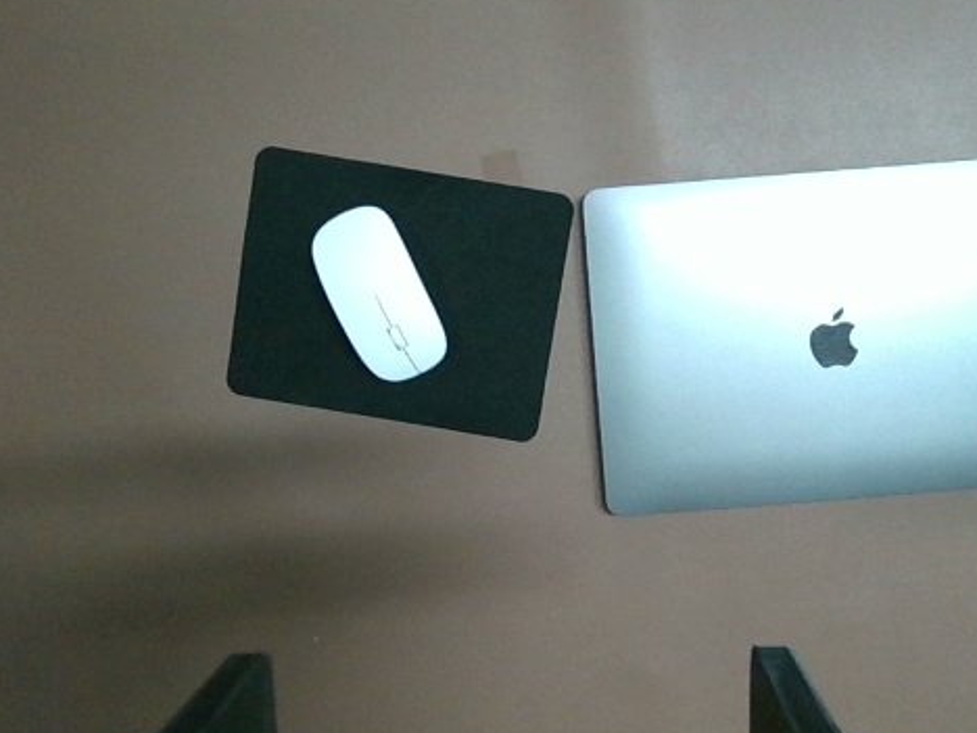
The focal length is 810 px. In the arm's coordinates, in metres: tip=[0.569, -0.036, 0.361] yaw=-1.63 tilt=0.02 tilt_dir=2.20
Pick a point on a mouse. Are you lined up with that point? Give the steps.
Mouse: pixel (383, 305)
Where the gripper would land: (562, 400)
Gap right in the image ≈ -0.110 m
Gap up in the image ≈ 0.065 m
Image right, in the arm's axes = (cos(yaw), sin(yaw)) = (cos(-1.63), sin(-1.63)) = (-0.059, -0.998)
Image up, in the arm's axes = (-sin(yaw), cos(yaw)) = (0.998, -0.059)
Move = gap right × image right + gap up × image up = -0.110 × (-0.059, -0.998) + 0.065 × (0.998, -0.059) = (0.071, 0.106) m
Target = tip + move = (0.569, -0.036) + (0.071, 0.106) = (0.640, 0.070) m
Length of the move = √(0.071² + 0.106²) = 0.128 m
Lined up (within 0.02 m)? 0.128 ≥ 0.02, so no
